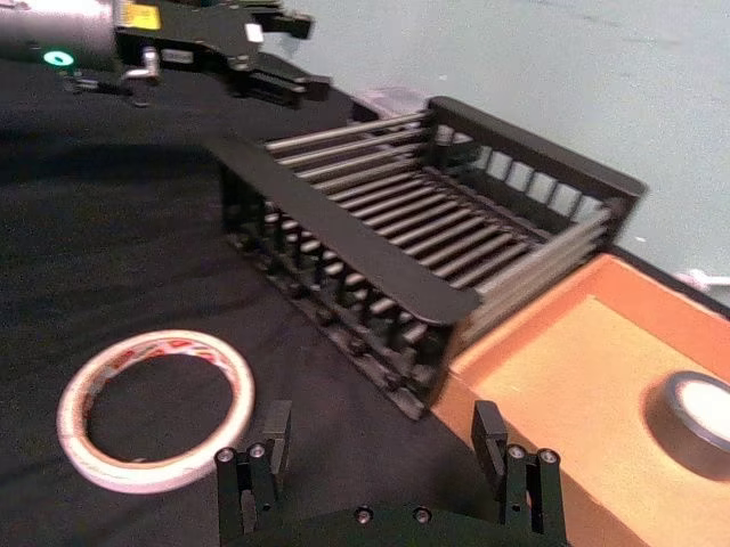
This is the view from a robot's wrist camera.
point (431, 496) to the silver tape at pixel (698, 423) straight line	6 inches
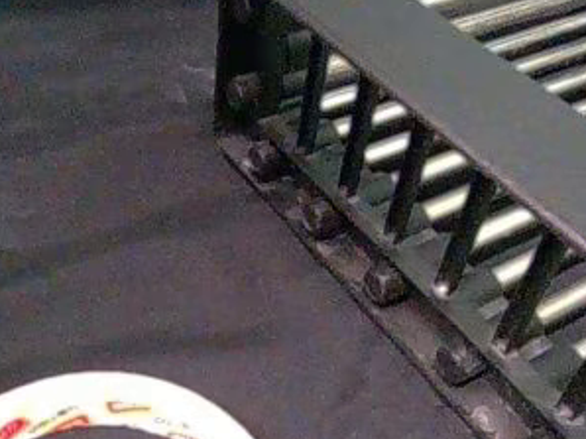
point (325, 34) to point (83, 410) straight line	4 inches
